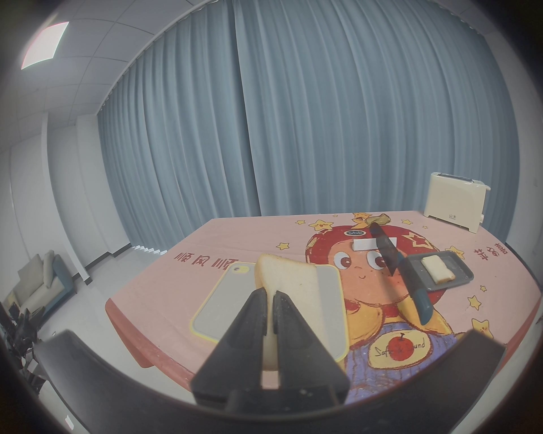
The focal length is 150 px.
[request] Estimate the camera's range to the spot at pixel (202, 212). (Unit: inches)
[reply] About 55.0 in.
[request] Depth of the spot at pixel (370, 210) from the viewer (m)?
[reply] About 0.960 m.
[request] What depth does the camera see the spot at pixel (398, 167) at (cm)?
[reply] About 78.6 cm.
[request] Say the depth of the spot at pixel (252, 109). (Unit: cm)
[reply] About 88.1 cm.
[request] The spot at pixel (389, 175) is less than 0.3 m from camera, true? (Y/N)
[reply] N.
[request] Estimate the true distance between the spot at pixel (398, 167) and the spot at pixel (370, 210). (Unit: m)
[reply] About 0.369 m.
